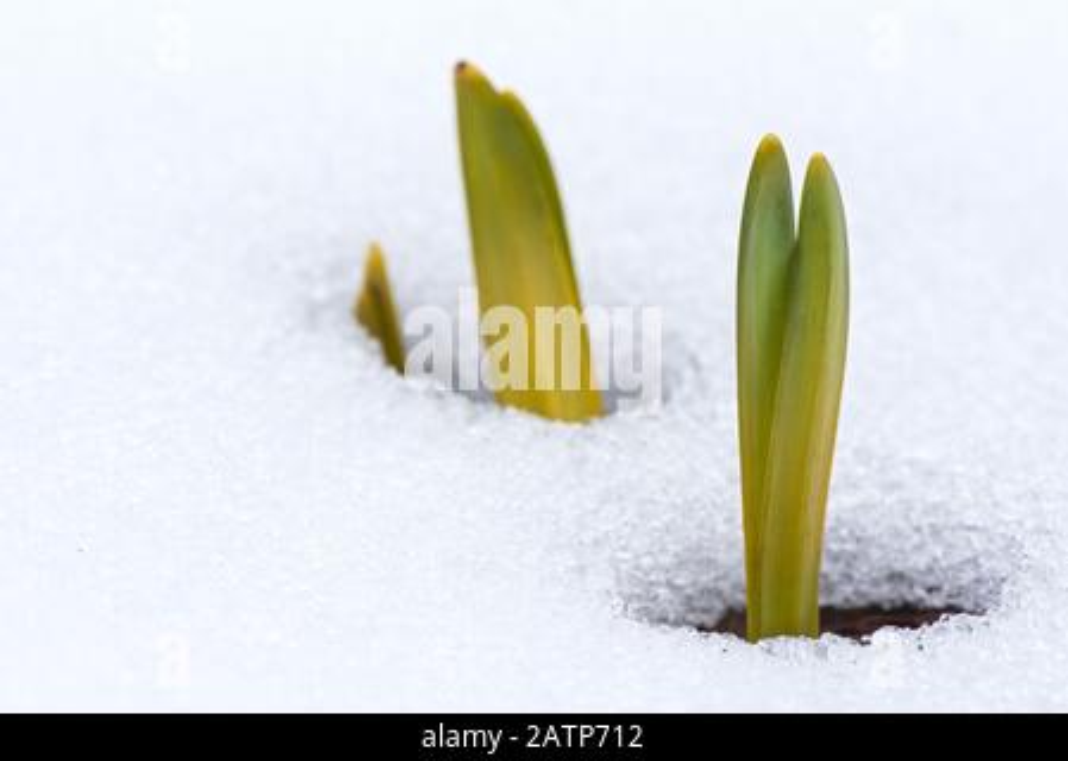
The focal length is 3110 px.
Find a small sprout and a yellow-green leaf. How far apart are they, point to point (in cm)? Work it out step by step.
Small sprout: at (790, 384), depth ≈ 49.7 cm
Yellow-green leaf: at (762, 341), depth ≈ 49.7 cm
Offset across the image ≈ 0.8 cm
Depth offset = 49.7 - 49.7 = 0.0 cm
Straight-line distance = √(offset across the image² + depth offset²) = √(0.8² + 0.0²) = 0.8 cm
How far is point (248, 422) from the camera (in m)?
0.56
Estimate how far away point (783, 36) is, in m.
0.70
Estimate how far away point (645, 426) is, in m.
0.57
